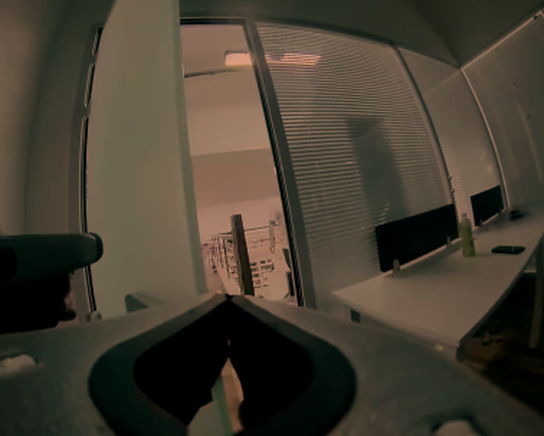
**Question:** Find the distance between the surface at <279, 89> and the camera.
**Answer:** 981 mm

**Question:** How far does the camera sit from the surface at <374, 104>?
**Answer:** 1189 mm

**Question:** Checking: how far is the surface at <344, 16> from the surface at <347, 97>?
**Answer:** 720 mm

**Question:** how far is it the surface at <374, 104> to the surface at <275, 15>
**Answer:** 814 mm

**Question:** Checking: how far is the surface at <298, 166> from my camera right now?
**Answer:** 980 mm

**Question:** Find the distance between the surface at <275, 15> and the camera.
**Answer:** 977 mm

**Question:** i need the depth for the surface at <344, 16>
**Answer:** 1146 mm

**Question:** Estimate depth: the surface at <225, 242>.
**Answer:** 2750 mm

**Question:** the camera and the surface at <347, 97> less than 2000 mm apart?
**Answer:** yep

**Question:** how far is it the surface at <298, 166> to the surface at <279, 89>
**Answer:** 409 mm

